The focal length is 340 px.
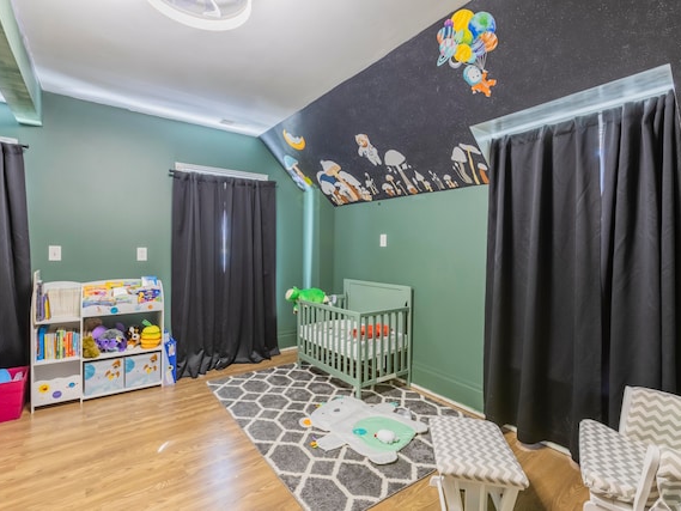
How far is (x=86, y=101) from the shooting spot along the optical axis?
283 centimetres

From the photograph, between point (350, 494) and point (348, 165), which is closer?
point (350, 494)

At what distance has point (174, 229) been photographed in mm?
3171

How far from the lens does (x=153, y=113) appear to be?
10.0ft

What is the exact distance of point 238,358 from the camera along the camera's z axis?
3.49 m

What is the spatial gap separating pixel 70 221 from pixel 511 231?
3398mm

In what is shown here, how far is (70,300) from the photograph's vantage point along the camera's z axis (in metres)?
2.66

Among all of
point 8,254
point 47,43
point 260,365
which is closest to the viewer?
point 47,43

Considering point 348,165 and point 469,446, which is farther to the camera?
point 348,165

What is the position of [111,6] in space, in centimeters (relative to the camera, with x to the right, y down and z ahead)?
(-111, -120, 166)

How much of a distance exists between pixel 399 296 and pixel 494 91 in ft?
5.88

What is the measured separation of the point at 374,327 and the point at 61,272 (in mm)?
2579

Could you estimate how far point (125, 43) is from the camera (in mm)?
1963

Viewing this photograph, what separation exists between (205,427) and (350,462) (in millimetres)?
1027

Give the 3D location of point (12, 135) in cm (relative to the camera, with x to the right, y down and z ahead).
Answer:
(-249, -91, 260)

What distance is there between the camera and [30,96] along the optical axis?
2.16 metres

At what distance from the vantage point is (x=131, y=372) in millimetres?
2829

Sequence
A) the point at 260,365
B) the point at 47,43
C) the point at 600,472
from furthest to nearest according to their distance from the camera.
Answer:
1. the point at 260,365
2. the point at 47,43
3. the point at 600,472

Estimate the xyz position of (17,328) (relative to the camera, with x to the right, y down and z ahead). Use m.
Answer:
(-2.42, 0.55, 2.56)

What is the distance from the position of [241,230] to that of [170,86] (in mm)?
1402

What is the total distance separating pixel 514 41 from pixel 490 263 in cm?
131

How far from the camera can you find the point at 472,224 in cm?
256

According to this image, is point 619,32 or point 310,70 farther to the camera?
point 310,70
